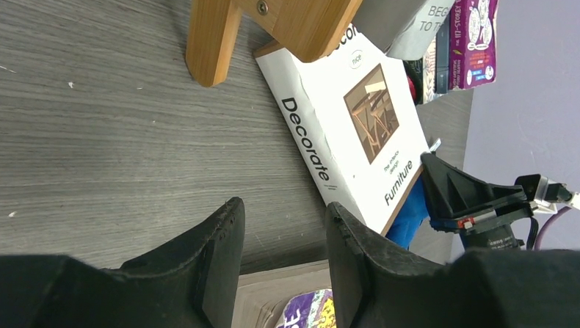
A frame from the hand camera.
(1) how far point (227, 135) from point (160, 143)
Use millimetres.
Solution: 55 millimeters
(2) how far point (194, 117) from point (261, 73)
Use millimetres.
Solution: 74 millimeters
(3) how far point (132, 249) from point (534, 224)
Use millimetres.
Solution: 454 millimeters
